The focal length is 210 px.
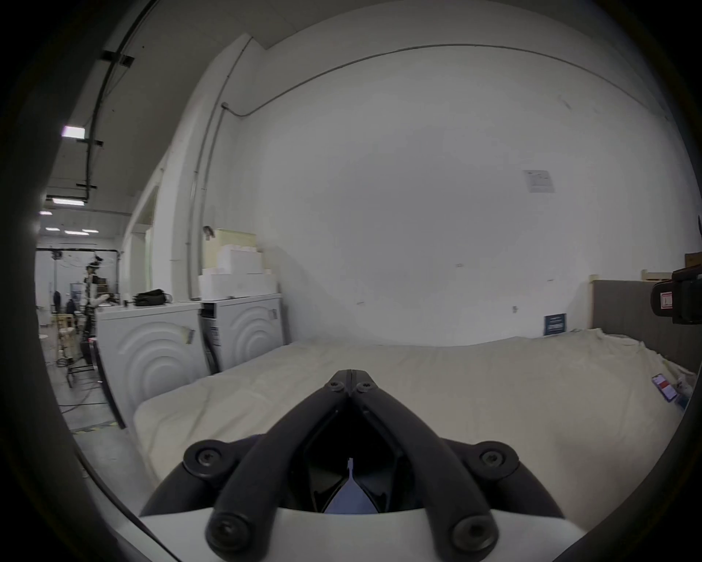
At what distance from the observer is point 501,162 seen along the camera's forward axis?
3.129ft

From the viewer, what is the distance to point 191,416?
42.9 centimetres

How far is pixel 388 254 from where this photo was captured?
50.05 inches

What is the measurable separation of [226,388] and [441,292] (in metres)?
1.196

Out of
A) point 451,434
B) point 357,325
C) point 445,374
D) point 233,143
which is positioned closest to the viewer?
point 451,434

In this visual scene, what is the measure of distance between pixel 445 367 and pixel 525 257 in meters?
0.825

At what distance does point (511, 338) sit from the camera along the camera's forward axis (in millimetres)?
952

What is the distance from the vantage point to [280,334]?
56.58 inches

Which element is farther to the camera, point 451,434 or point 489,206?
point 489,206

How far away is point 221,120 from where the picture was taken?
5.394 feet

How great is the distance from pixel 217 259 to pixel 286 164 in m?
1.024

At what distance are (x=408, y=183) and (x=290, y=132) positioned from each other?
4.188 feet

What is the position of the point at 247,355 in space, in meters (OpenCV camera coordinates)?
(-0.633, 0.452, 1.113)

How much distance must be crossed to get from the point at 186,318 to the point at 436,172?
1.634 meters

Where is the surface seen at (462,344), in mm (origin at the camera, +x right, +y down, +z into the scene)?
(664, 378, 1094)

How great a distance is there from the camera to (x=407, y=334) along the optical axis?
1.231 meters

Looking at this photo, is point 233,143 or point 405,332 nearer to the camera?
point 405,332

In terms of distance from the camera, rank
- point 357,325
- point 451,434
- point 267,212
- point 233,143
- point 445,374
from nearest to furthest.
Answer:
point 451,434
point 445,374
point 357,325
point 267,212
point 233,143

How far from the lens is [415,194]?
1.189 m

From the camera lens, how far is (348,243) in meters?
1.374

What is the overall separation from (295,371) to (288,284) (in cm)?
85.6

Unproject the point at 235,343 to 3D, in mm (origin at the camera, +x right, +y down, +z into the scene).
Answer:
(-671, 353, 1044)

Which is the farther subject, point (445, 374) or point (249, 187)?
point (249, 187)
